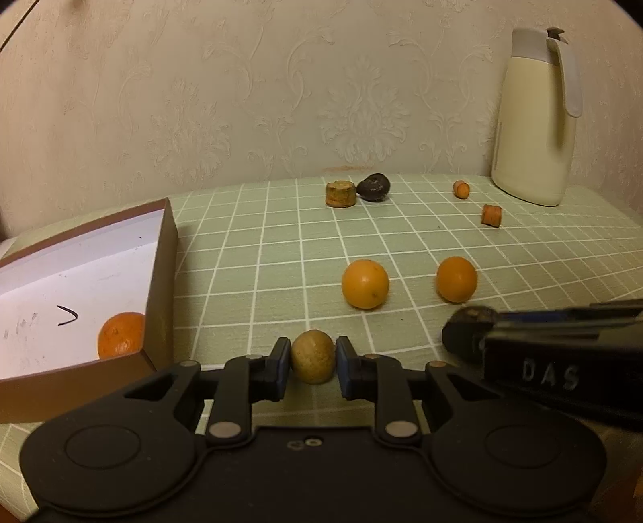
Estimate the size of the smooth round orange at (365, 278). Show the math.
True size ≈ 3.2 cm
Opposite edges: (365, 259), (365, 308)
Size in the image = 308 - 259 = 49 px
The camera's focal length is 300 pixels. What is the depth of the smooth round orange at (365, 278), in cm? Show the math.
Distance from the camera = focal length · true size / size in the image = 300 · 3.2 / 49 = 19.6 cm
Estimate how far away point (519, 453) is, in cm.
4.4
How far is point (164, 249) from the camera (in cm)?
22.0
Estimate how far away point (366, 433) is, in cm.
6.0
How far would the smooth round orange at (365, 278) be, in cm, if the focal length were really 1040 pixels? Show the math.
Distance from the camera = focal length · true size / size in the image = 1040 · 3.2 / 49 = 67.9 cm
